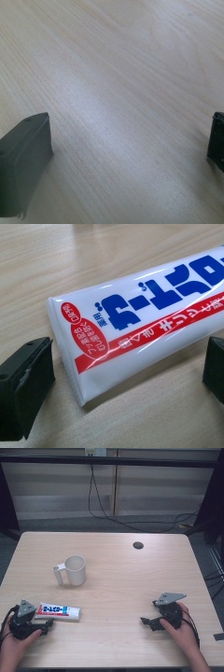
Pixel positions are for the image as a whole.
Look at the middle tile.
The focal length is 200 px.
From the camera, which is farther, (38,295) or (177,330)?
(38,295)

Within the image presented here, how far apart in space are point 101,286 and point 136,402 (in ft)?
0.207

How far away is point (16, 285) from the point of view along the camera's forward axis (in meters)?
0.135

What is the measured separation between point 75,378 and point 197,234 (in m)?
0.150

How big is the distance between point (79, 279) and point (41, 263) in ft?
0.107

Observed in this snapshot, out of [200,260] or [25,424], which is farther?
[200,260]

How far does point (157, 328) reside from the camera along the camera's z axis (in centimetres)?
9.3

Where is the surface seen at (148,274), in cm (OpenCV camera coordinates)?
(1.9, -3.1, 10.4)

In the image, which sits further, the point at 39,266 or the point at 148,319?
the point at 39,266

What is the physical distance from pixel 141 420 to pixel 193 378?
0.117 feet

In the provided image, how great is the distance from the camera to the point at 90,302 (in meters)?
0.106

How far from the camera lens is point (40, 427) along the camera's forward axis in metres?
0.095

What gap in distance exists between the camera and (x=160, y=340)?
93 mm

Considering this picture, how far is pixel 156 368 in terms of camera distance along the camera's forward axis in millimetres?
110

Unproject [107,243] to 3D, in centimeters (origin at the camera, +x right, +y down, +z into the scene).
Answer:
(-0.3, -7.1, 15.7)

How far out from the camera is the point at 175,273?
10.1 centimetres

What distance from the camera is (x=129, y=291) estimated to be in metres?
0.103

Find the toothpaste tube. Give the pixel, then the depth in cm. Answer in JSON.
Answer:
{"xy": [172, 303], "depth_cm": 9.5}
